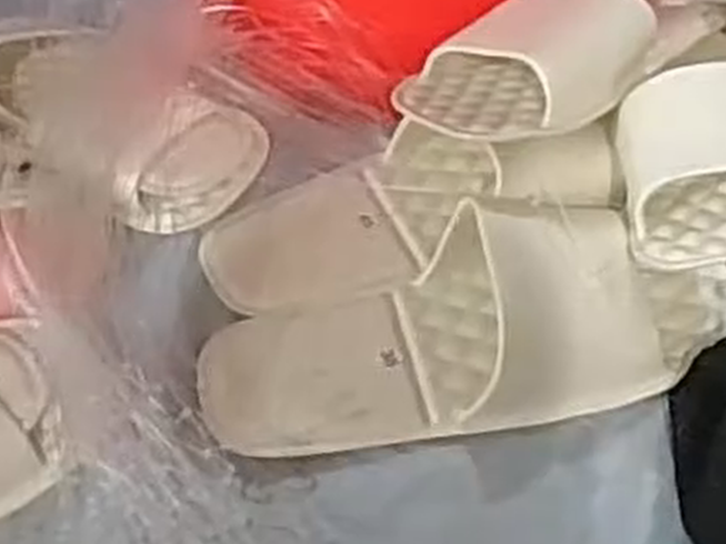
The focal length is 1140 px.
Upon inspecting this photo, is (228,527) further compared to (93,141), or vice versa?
(93,141)

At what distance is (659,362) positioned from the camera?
21.77 inches

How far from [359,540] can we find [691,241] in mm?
207

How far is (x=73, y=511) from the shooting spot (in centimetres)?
51.2

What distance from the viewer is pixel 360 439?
548 millimetres

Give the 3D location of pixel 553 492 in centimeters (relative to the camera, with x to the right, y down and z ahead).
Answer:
(8.9, 10.3, 53.0)

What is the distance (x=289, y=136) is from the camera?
687mm

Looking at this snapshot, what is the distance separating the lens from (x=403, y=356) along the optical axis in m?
0.572

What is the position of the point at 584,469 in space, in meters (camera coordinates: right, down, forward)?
(0.105, 0.093, 0.537)

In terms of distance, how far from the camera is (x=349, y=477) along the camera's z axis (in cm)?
53.8

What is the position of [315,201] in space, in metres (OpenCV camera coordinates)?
(-0.027, -0.040, 0.648)

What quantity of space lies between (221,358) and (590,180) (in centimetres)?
21.7

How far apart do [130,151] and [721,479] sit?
1.133 feet

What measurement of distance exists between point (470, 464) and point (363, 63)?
0.257 meters

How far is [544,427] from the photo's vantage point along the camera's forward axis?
55.5 cm

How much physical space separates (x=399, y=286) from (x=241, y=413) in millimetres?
112

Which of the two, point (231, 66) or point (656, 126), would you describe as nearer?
point (656, 126)

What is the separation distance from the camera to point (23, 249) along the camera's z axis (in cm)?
55.0

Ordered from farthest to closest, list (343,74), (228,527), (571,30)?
1. (343,74)
2. (571,30)
3. (228,527)

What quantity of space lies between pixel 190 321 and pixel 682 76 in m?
0.285

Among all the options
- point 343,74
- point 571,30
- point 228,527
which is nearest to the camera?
point 228,527

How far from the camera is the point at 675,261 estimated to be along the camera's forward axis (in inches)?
21.00

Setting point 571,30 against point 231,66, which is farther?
point 231,66
